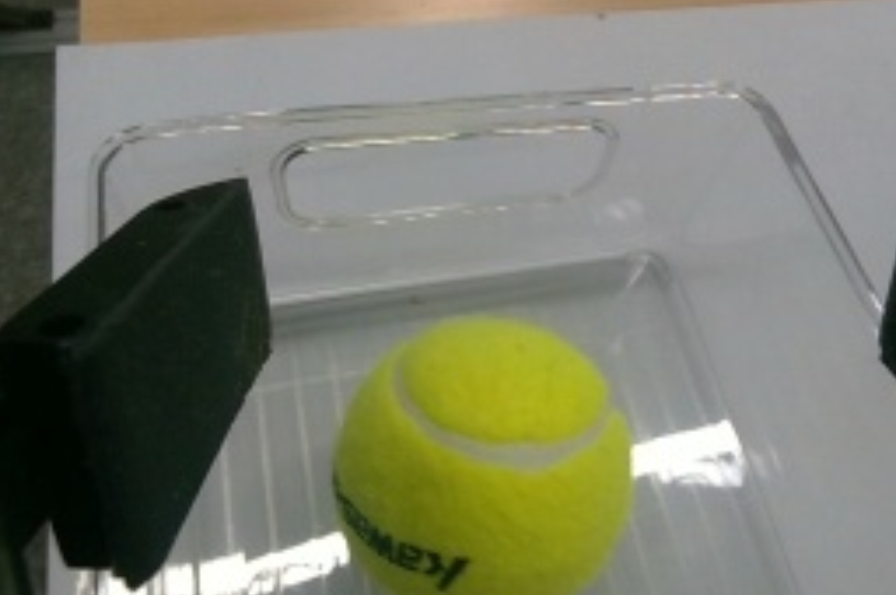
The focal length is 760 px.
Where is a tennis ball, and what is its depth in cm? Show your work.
Pixel: (484, 442)
Endpoints: (334, 472), (628, 472)
Size in the image = 628 − 334 = 294 px
Actual size ≈ 5.9 cm
Depth = focal length × actual size ÷ size in the image = 760 × 5.9 ÷ 294 = 15.3 cm
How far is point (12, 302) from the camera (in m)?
0.91
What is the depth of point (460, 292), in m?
0.23
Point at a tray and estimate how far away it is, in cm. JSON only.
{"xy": [607, 211], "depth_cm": 23.2}
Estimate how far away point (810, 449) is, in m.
0.23
